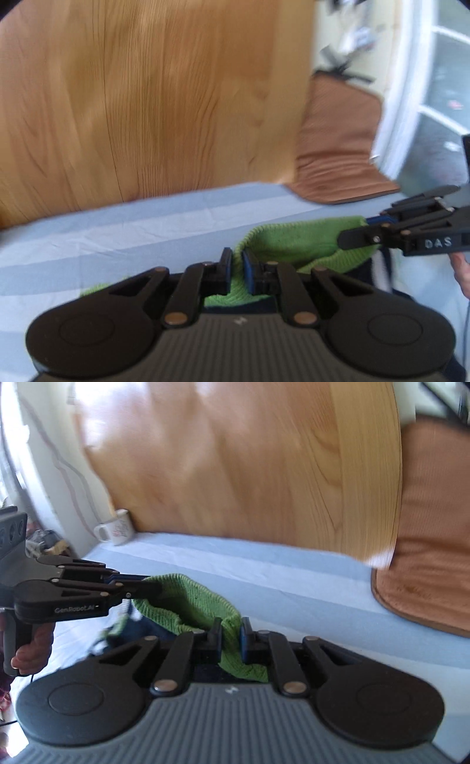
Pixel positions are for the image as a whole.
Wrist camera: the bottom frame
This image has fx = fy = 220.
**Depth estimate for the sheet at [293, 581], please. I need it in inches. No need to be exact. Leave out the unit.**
11

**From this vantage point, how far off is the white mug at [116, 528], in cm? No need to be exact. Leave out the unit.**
57

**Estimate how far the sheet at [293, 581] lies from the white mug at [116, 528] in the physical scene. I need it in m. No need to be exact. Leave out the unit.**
0.52

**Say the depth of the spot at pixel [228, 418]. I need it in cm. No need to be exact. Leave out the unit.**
29

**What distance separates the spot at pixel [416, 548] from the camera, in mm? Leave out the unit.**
244

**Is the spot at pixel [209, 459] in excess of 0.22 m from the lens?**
Yes

